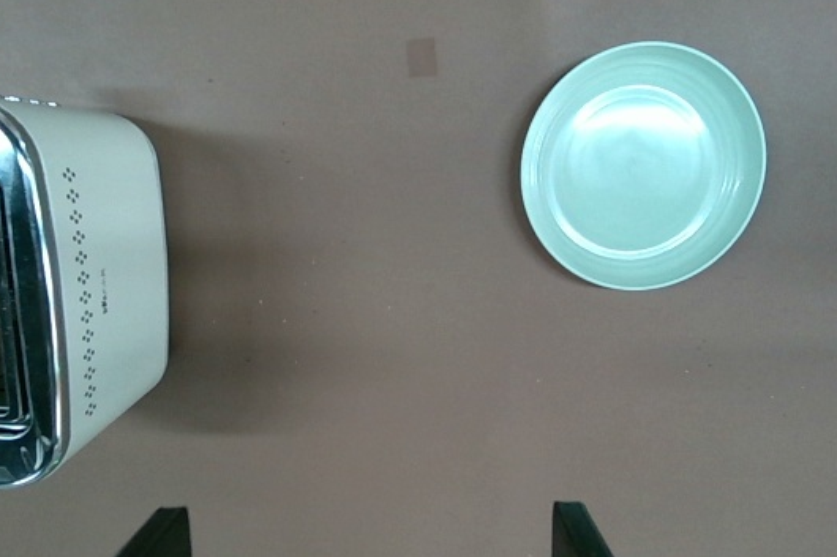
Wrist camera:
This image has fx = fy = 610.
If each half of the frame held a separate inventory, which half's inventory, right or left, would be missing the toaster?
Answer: right
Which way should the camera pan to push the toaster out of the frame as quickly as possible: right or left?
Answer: right
